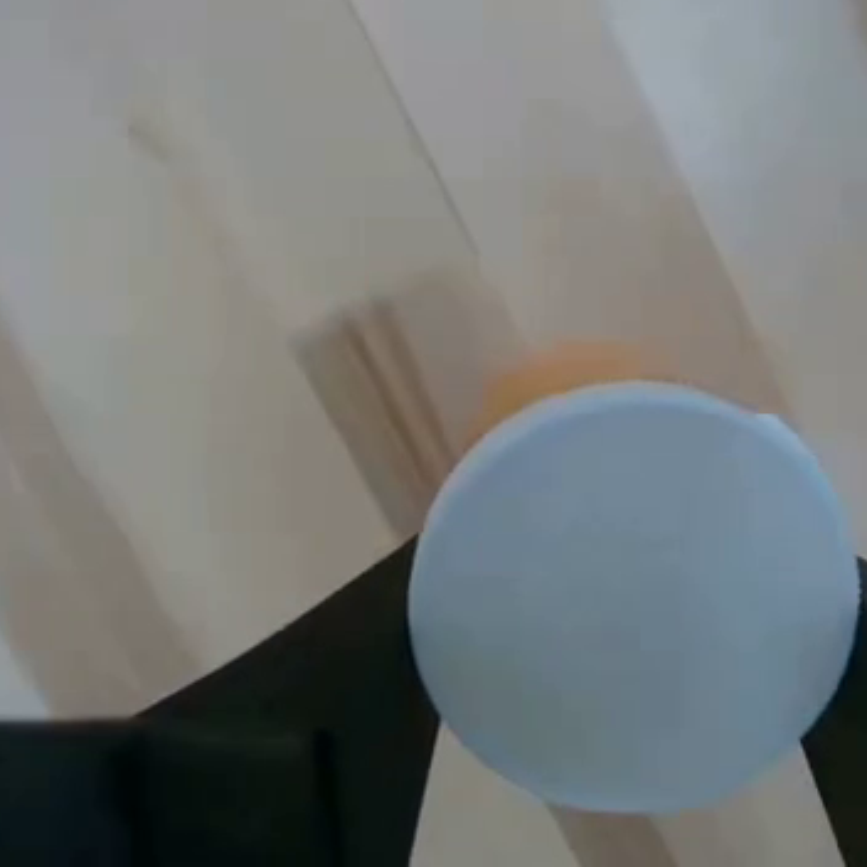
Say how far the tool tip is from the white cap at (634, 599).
31 millimeters.
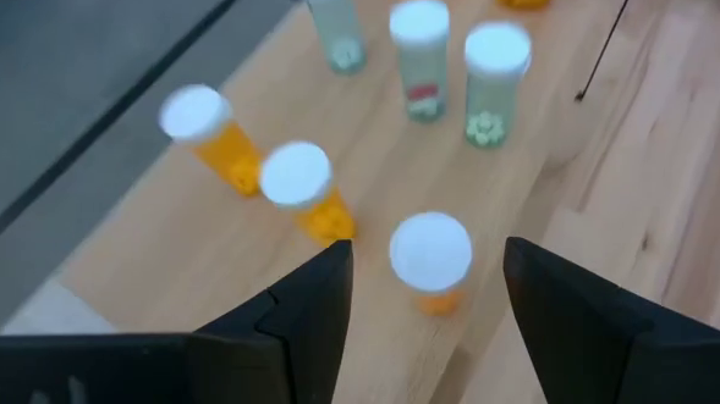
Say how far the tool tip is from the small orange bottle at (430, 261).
19 millimeters.
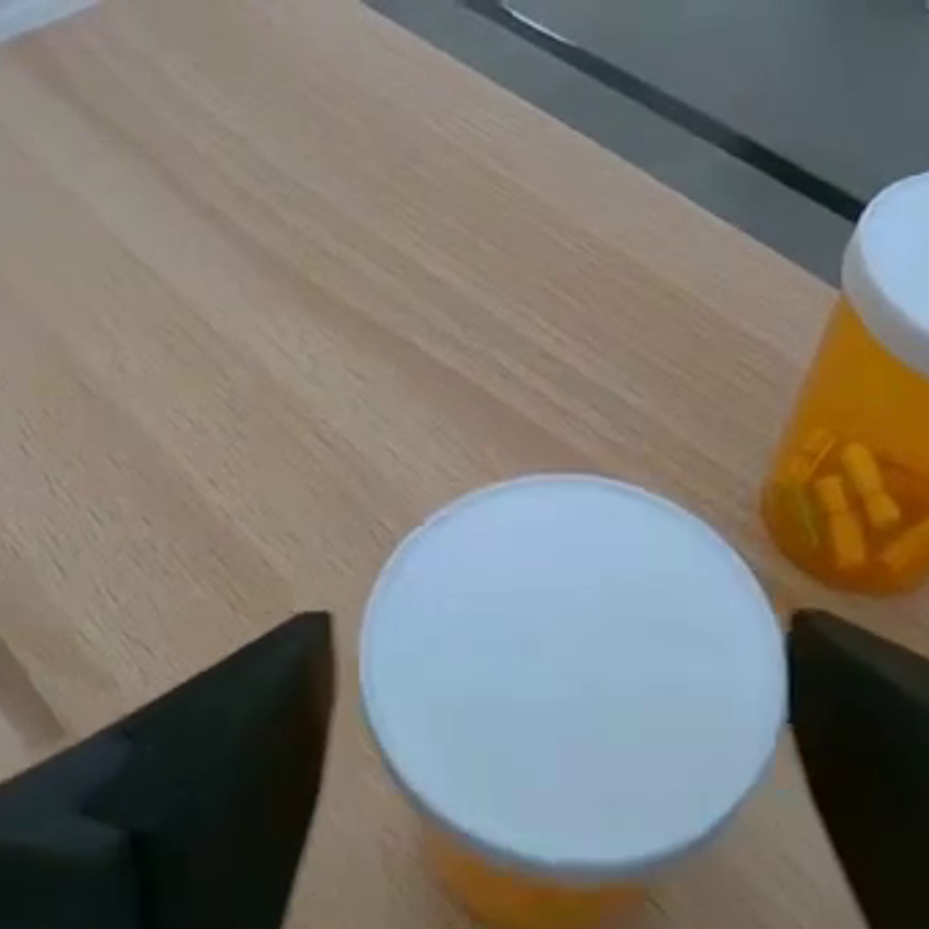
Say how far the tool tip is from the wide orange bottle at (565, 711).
23 millimeters.
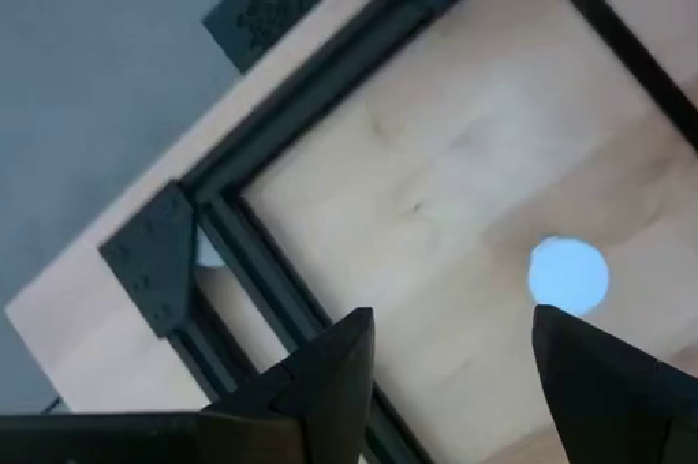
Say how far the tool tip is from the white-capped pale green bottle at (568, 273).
62 millimeters.
